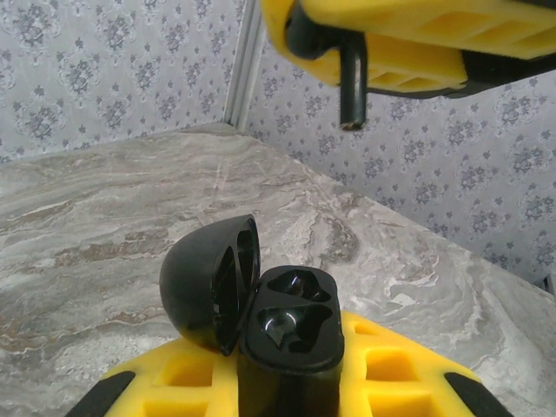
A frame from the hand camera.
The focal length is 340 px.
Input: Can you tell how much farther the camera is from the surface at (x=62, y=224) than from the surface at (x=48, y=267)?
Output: 2.0 in.
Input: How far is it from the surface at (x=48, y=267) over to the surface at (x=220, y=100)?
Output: 22.4 in.
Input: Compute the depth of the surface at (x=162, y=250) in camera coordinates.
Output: 15.4 in.
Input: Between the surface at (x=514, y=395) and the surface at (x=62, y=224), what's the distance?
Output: 20.5 in.
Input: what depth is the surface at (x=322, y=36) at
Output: 2.8 in.
